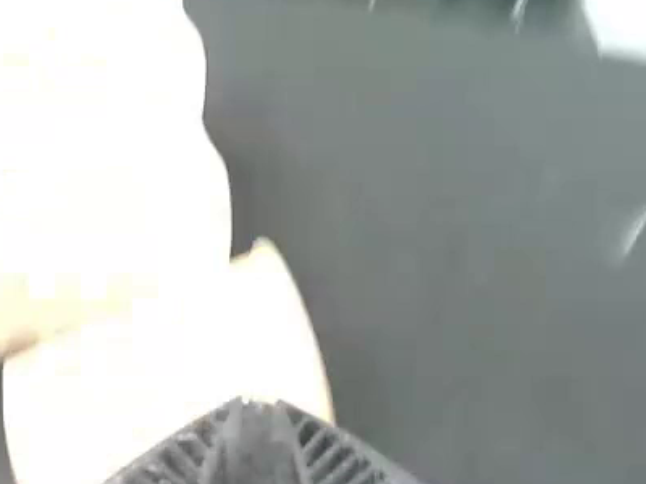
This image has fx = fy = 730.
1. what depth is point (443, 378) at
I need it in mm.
278 millimetres.
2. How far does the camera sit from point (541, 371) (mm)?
285 millimetres.
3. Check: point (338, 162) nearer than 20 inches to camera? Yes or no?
Yes.
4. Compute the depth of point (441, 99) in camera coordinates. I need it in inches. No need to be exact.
15 inches.
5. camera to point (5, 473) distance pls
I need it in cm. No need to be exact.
24 centimetres.
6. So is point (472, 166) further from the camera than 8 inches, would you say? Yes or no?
Yes.
